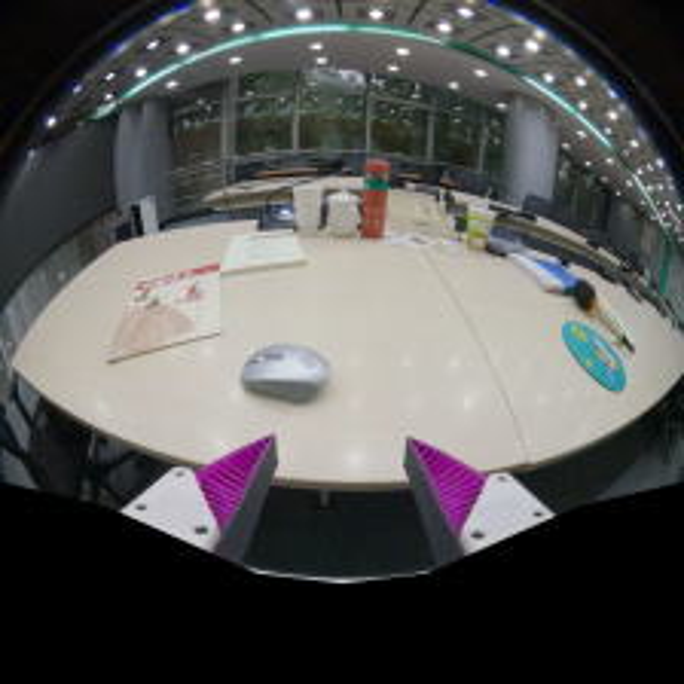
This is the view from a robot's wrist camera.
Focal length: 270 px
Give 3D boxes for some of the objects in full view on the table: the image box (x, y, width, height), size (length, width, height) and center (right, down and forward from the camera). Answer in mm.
- silver computer mouse: [241, 345, 89, 58]; [93, 53, 34]; [-62, 36, 285] mm

